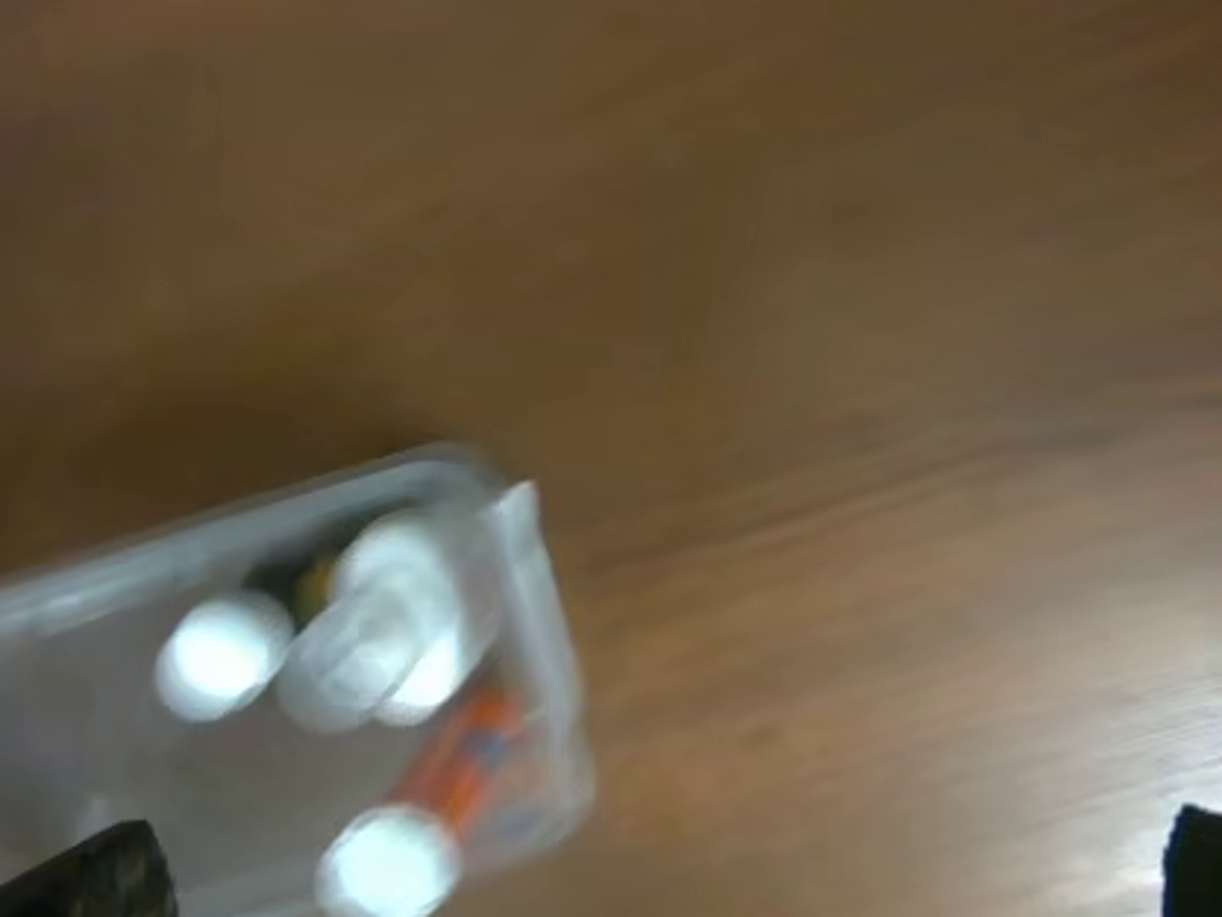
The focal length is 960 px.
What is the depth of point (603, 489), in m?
0.393
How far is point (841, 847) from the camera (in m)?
0.402
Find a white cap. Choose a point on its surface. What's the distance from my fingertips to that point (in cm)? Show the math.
Where the fingertips would meet: pixel (629, 876), depth ≈ 9.5 cm
White cap: pixel (389, 868), depth ≈ 27.5 cm
Ahead = object depth - fingertip depth = 27.5 - 9.5 = 18.0 cm
Right of the fingertips ≈ -7.0 cm
Down from the fingertips ≈ 6.4 cm
Total distance = sqrt(ahead^2 + right^2 + down^2) = sqrt(18.0^2 + (-7.0)^2 + 6.4^2) = 20.3 cm
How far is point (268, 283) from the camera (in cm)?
39.4
